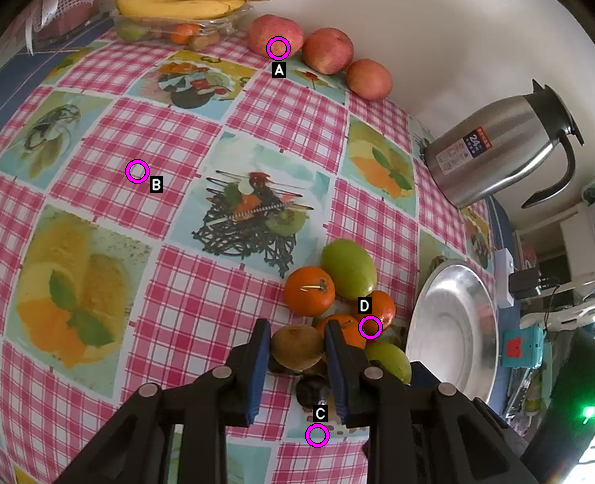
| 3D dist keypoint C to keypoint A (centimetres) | 44 |
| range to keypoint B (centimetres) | 17 |
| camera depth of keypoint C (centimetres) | 16 |
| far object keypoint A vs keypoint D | keypoint A |
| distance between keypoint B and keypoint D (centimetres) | 23 |
